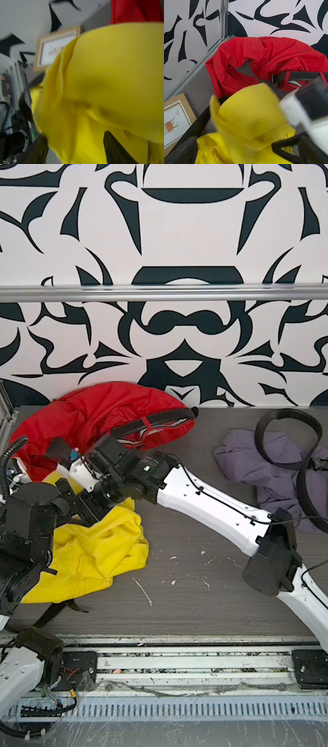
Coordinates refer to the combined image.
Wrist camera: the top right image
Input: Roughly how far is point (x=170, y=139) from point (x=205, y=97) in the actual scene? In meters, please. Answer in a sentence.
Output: The segment joining point (x=170, y=139) and point (x=205, y=97) has a length of 0.16 m.
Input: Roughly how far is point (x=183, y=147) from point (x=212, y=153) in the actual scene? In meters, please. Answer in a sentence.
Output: The segment joining point (x=183, y=147) and point (x=212, y=153) has a length of 0.19 m.
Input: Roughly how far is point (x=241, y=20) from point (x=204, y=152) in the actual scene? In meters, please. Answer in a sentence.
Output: The segment joining point (x=241, y=20) and point (x=204, y=152) has a length of 0.56 m.
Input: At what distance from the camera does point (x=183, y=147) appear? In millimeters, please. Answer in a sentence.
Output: Relative to the camera, point (x=183, y=147) sits at a depth of 79 mm.
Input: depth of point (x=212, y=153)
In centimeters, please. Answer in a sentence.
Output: Looking through the camera, point (x=212, y=153) is about 24 cm away.
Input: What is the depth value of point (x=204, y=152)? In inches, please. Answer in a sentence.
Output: The camera is separated from point (x=204, y=152) by 9 in.
